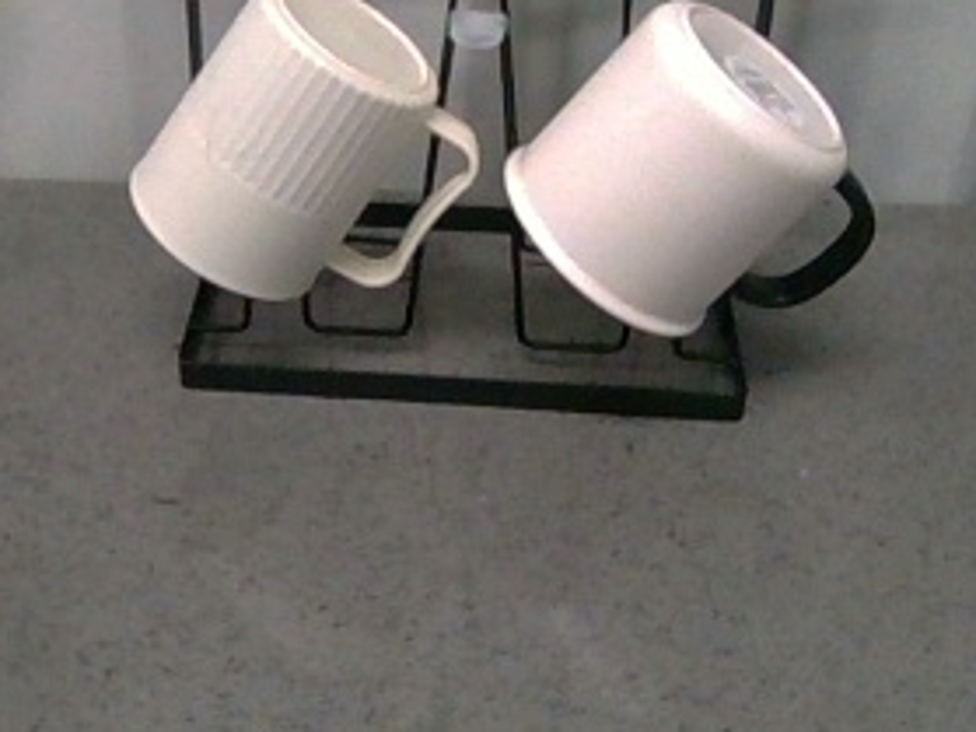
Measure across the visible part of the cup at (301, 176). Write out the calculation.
True span ≈ 11.4 cm
Edge pixels: (226, 289), (400, 30)
Span in the image = √((400 − 226)² + (289 − 30)²) = 312 px
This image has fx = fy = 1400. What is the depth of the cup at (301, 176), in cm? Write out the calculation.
Distance from the camera = focal length × true span ÷ span in the image = 1400 × 11.4 ÷ 312 = 51.2 cm
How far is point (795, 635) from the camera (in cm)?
45.0
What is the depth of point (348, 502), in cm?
50.3
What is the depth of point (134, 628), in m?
0.453
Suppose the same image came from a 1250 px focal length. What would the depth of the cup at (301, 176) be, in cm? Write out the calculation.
Distance from the camera = focal length × true span ÷ span in the image = 1250 × 11.4 ÷ 312 = 45.7 cm
